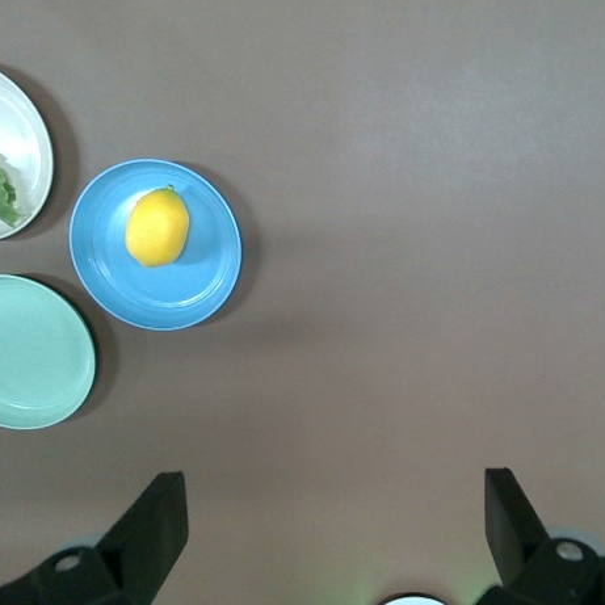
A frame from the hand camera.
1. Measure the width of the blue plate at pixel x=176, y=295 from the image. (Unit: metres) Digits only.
0.202
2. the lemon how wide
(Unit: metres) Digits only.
0.063
